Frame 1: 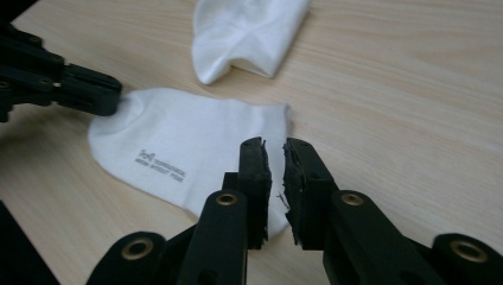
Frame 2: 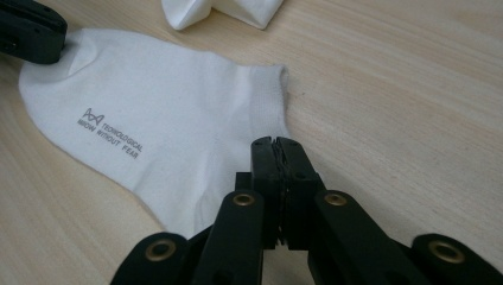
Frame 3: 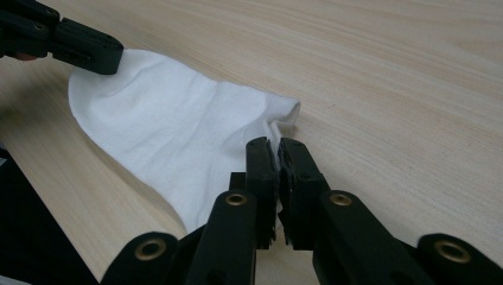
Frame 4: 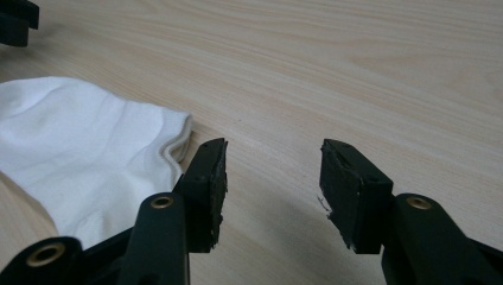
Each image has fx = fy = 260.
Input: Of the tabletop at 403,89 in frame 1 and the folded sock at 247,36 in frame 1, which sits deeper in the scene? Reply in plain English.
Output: The more distant is the folded sock.
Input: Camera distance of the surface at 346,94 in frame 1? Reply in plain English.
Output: Looks like 0.169 metres.
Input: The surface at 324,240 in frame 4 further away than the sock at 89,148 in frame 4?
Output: nope
